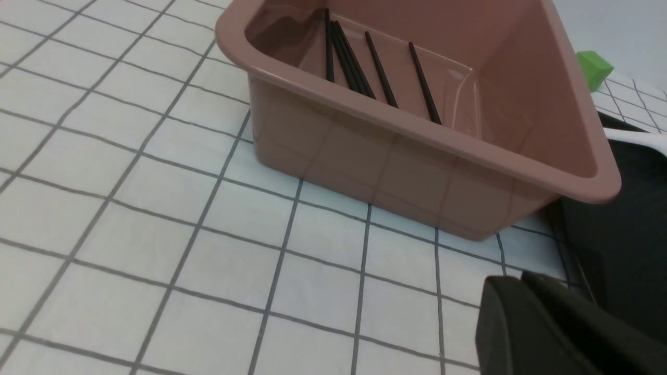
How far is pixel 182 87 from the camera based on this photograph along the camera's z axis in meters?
0.330

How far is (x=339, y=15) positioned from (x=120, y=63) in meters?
0.227

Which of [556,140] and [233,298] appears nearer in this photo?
[233,298]

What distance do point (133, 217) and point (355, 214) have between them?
12.9 centimetres

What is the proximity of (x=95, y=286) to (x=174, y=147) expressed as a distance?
10.2cm

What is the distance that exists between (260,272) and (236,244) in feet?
0.069

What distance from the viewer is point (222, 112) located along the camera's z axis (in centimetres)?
32.6

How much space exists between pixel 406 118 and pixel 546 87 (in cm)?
17.6

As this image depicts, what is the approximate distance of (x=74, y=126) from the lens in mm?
276

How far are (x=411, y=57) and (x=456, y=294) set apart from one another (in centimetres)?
27.0

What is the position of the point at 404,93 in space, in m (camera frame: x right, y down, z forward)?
(0.060, -0.089, 0.418)

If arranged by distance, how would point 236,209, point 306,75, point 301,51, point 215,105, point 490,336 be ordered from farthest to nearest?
point 301,51
point 215,105
point 236,209
point 306,75
point 490,336

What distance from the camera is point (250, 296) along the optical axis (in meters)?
0.238

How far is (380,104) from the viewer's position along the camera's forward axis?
230 mm

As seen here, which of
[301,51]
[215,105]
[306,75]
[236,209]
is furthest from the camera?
[301,51]

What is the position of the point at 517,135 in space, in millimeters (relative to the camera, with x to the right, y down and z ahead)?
(137, -44, 358)

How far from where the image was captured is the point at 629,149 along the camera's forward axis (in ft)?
1.505

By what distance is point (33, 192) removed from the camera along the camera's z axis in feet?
0.784

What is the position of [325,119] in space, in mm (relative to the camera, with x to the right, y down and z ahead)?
(-5, -39, 247)

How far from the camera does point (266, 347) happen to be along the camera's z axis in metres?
0.223

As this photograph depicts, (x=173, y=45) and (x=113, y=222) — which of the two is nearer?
(x=113, y=222)

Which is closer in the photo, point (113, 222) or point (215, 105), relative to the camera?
point (113, 222)

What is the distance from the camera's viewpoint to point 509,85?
16.11 inches
